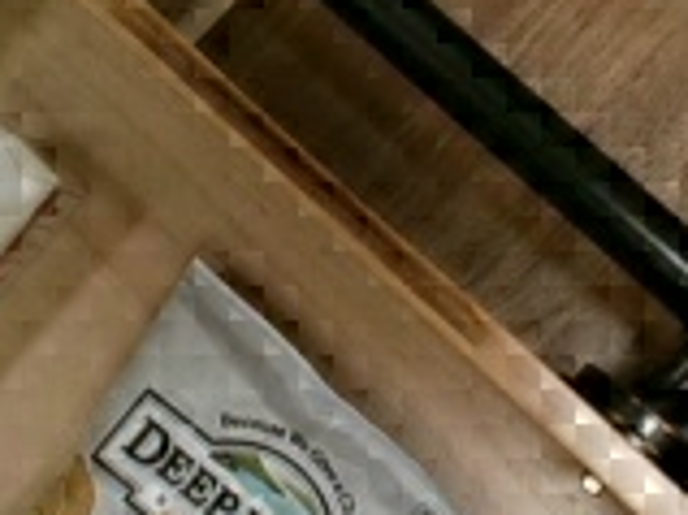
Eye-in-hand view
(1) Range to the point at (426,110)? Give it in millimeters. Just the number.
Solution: 453
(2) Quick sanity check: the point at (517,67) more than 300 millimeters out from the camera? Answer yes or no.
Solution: Yes.
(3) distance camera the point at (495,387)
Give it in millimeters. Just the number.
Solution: 426
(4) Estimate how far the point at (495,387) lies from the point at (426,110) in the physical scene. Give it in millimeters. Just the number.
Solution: 98
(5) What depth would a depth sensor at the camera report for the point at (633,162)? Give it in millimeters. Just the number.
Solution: 444
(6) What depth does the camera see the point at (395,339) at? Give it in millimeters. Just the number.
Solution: 431
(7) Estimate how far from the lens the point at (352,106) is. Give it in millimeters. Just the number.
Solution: 456
